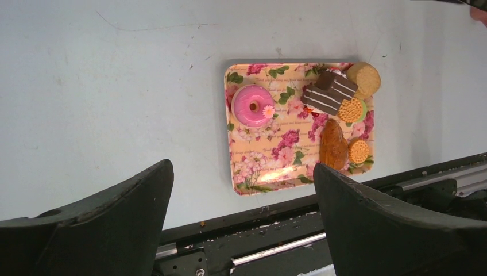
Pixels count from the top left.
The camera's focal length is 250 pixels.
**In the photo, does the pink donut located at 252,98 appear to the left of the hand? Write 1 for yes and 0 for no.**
0

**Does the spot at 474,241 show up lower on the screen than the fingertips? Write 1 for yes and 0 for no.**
1.

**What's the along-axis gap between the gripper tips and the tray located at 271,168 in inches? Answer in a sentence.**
Only counting the approach direction, the tray located at 271,168 is forward of the fingertip plane by 6.0 inches.

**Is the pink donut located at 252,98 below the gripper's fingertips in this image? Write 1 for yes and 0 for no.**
0.

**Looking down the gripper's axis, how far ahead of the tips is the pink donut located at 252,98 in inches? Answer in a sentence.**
In the gripper's forward direction, the gap from the tips to the pink donut located at 252,98 measures 8.2 inches.

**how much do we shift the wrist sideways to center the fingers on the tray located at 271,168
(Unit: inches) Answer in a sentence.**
The side offset from the fingertips to the tray located at 271,168 works out to 1.9 inches to the right.

